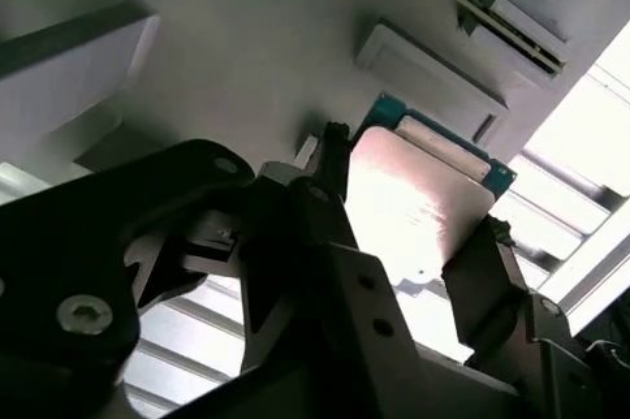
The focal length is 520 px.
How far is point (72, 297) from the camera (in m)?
0.066
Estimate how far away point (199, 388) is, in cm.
29.9
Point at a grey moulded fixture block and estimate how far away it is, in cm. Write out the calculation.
Pixel: (418, 76)
Opposite edges: (365, 42), (492, 126)
Size in pixels = √((492 − 365)² + (126 − 42)²) = 152 px
Physical size ≈ 5.5 cm
Distance from the camera = focal length × physical size / size in pixels = 520 × 5.5 / 152 = 18.8 cm
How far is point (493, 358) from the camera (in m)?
0.114
